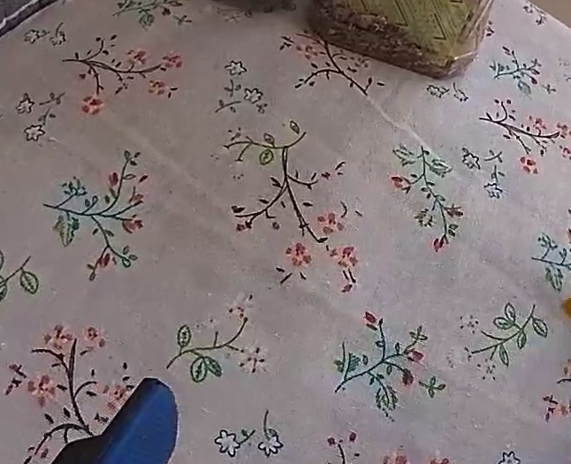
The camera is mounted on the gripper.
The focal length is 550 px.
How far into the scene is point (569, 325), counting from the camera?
About 22.0 cm
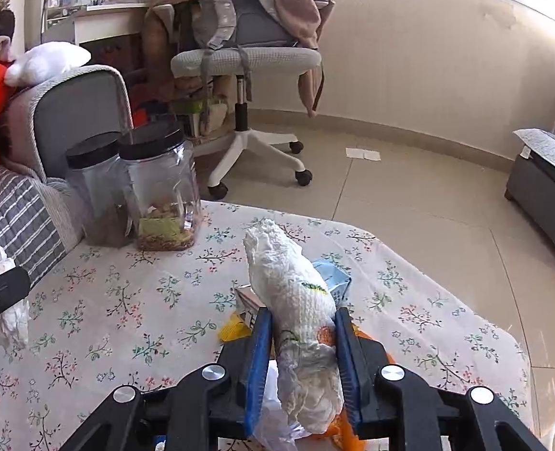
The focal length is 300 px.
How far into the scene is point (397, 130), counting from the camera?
About 152.6 cm
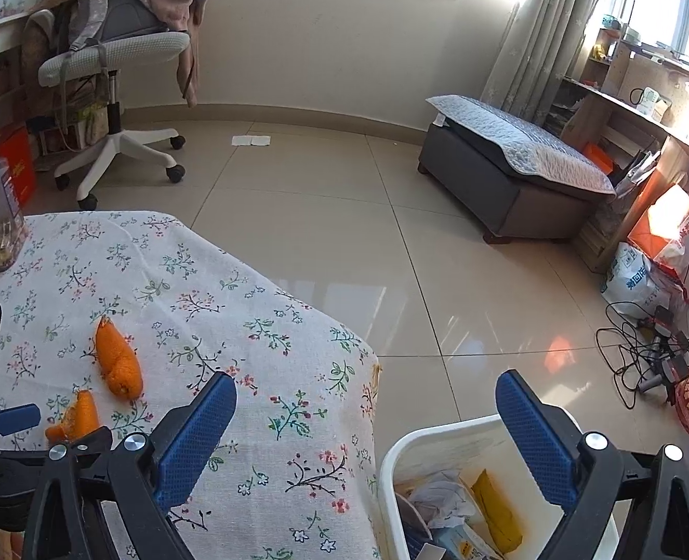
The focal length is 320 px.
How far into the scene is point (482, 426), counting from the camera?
About 24.2 cm
